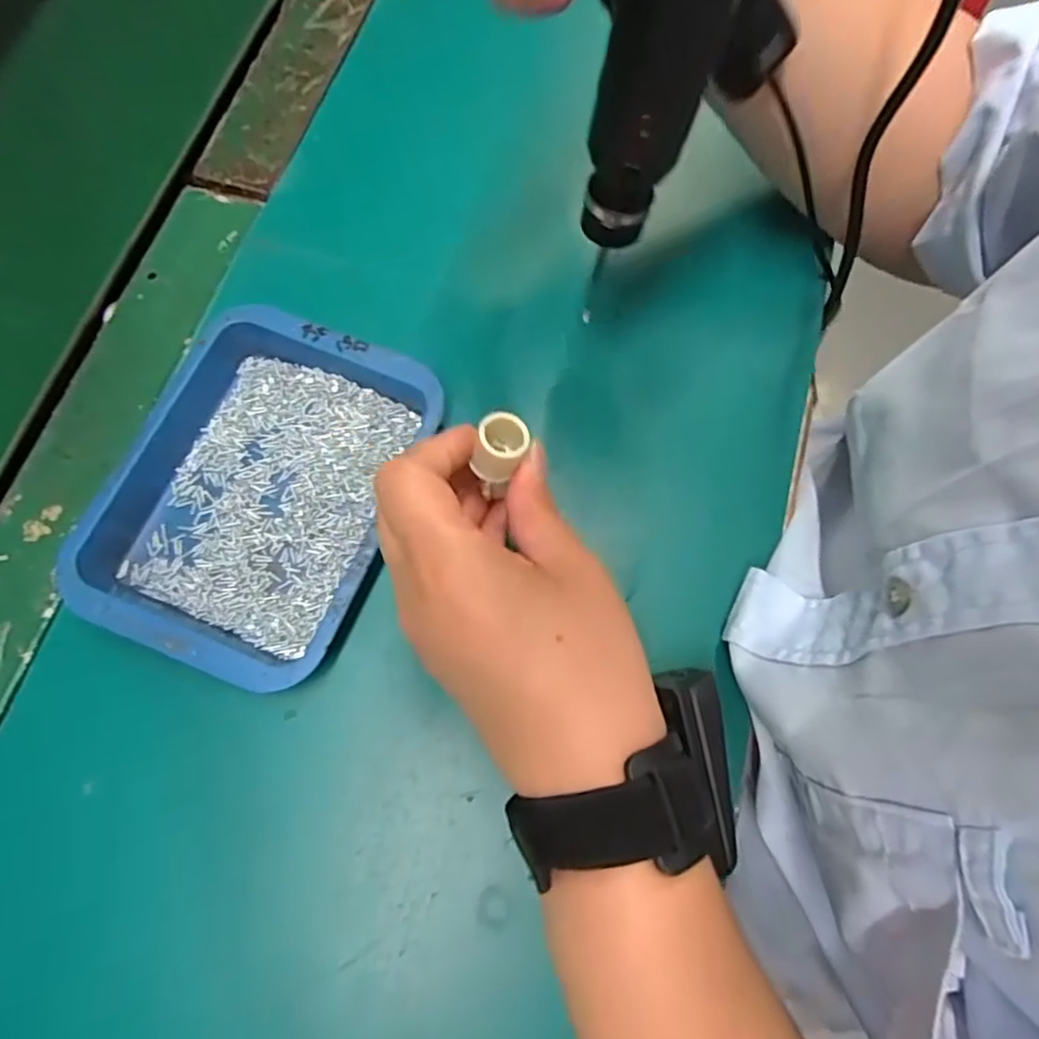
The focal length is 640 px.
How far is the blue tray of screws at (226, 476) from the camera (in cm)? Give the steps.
Edge pixels: (329, 328), (172, 659)
Physical size ≈ 16.4 cm
Size in the image = sqrt((329 - 172)^2 + (659 - 328)^2) = 366 px
Depth = focal length * physical size / size in the image = 640 * 16.4 / 366 = 28.7 cm
